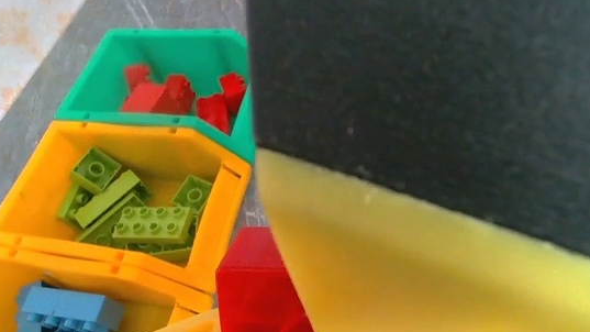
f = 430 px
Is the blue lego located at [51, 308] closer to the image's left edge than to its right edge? yes
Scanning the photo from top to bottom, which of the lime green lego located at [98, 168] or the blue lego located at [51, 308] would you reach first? the lime green lego
